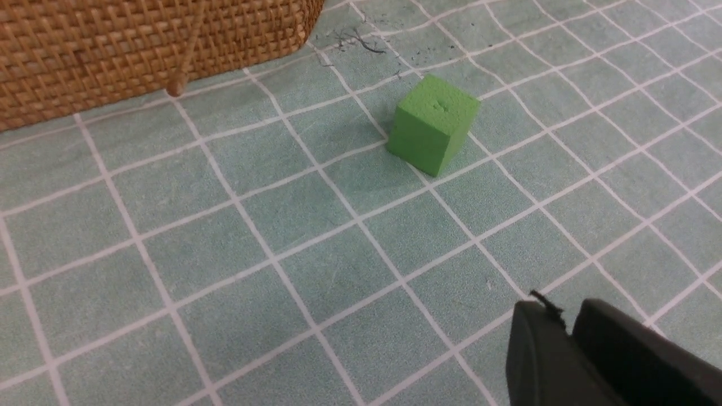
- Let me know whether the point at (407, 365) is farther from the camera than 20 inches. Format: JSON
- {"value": false}
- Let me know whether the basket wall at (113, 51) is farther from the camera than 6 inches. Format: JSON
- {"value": true}
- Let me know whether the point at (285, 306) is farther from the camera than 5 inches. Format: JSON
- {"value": true}
